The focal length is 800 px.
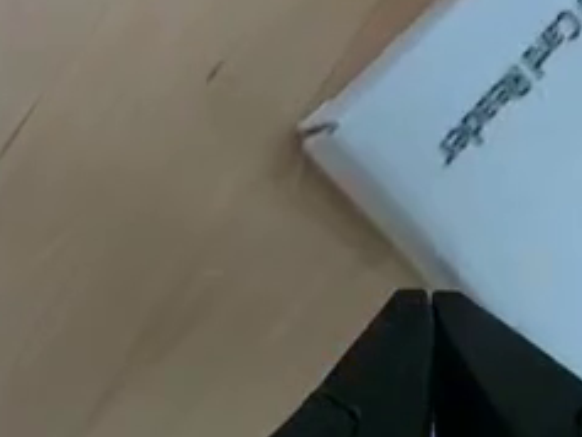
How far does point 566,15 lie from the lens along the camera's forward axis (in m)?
0.108

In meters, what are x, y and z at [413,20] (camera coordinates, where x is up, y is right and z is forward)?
(0.029, 0.018, 0.116)

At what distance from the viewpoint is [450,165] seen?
0.339 feet

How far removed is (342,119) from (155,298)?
33mm

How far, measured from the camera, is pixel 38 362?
10.0 cm

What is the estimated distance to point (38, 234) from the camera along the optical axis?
100mm

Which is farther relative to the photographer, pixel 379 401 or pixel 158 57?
pixel 158 57

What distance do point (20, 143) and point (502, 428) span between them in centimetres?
6.6

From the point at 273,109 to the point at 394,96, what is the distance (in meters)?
0.017

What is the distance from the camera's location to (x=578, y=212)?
10.8 centimetres

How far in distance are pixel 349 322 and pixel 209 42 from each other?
4.3 centimetres

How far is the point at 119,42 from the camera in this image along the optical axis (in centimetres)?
10.3

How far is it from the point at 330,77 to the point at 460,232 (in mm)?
29

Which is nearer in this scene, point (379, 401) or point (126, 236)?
point (379, 401)

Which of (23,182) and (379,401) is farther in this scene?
(23,182)

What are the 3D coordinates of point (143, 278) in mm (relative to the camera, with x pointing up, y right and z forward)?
(-8, -19, 104)

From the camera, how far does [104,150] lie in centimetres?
10.3

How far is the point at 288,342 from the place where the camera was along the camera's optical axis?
0.110 m

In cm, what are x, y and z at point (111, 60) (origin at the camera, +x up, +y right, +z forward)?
(2.0, -2.3, 10.3)

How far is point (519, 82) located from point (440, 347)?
0.040 m

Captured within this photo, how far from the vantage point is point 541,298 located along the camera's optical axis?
0.351ft
